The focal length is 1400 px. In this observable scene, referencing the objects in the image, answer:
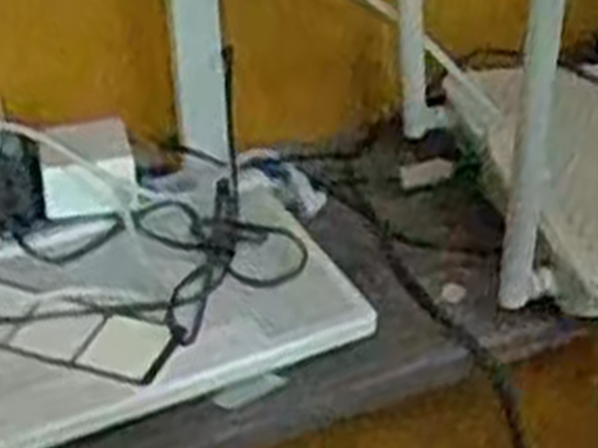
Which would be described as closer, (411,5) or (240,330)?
(240,330)

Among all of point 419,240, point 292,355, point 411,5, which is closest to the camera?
point 292,355

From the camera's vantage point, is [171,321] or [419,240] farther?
[419,240]

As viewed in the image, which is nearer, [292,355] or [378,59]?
[292,355]

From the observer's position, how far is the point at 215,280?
604mm

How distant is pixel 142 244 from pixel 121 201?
0.02m

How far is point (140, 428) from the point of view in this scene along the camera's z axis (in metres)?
0.58

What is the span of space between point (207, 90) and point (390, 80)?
125mm

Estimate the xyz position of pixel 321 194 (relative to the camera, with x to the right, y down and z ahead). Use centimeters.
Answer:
(1.1, -1.5, 69.7)

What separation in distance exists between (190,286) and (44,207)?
90mm

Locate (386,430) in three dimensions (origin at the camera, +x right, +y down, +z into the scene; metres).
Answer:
(0.039, 0.092, 0.628)

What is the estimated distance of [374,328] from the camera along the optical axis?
1.972 feet

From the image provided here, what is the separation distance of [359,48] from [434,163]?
8.5 cm

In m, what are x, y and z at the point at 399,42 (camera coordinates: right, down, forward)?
(0.053, -0.097, 0.746)

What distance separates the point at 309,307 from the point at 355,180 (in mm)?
128

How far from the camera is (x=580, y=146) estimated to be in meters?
0.65

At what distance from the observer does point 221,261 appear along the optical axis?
24.12 inches

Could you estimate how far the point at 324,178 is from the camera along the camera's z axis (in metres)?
0.70

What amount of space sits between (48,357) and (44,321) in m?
0.02

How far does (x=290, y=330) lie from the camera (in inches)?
23.15

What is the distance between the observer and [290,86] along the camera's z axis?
0.82 m

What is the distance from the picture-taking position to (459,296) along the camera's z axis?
0.63 meters

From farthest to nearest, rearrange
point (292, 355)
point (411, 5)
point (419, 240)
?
point (411, 5) → point (419, 240) → point (292, 355)
